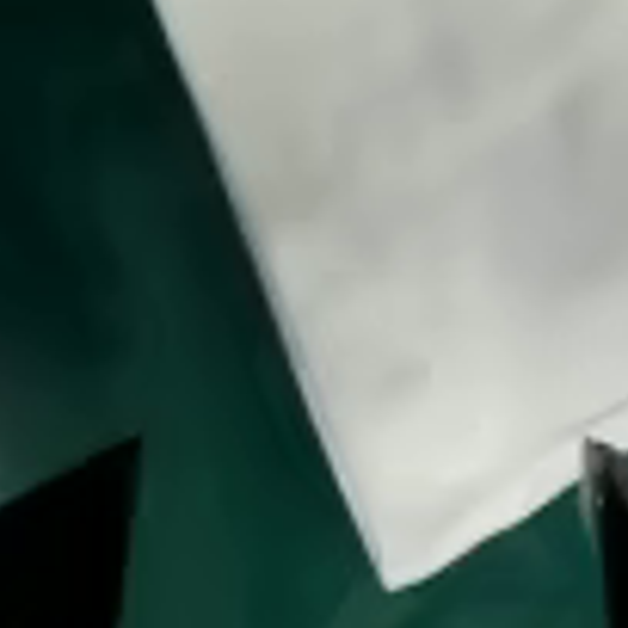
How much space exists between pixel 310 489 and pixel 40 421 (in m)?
0.038

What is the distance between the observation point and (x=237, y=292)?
17.2 centimetres

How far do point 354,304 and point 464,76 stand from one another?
0.032m

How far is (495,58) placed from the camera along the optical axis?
0.537 ft

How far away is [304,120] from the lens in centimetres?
16.1

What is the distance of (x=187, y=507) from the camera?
190mm

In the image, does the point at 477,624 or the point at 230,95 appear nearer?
the point at 230,95

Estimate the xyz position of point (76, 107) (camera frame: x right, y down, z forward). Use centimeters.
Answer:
(-2.4, -2.1, 15.3)

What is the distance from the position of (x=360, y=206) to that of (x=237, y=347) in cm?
2.3

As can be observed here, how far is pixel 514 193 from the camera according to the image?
175mm

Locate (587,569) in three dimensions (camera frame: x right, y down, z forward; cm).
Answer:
(4.1, 3.8, 22.0)

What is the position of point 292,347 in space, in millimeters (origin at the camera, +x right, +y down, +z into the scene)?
(-3, 4, 181)

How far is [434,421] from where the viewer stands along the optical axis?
193 millimetres

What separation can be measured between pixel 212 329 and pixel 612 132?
0.053m

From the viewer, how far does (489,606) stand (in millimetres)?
219

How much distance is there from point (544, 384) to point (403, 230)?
3.5 cm

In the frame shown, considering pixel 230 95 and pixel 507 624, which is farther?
pixel 507 624

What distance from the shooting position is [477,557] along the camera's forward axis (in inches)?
8.34

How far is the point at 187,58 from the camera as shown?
0.502 ft

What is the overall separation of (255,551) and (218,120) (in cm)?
6.5
